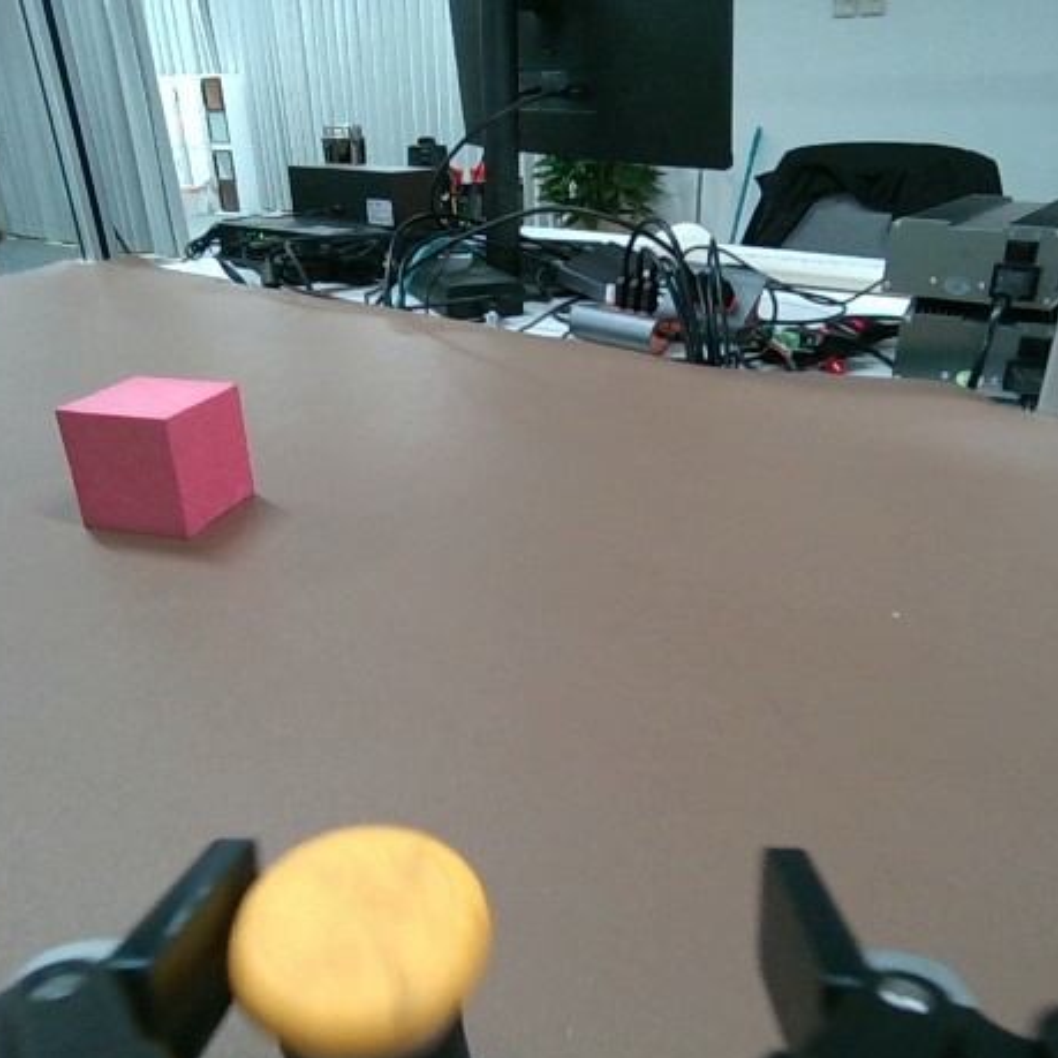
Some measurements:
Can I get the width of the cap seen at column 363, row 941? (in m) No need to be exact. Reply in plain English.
The cap seen at column 363, row 941 measures 0.03 meters across.

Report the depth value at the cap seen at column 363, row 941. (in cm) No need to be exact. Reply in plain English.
Along the camera's viewing axis, the cap seen at column 363, row 941 is 12 centimeters out.

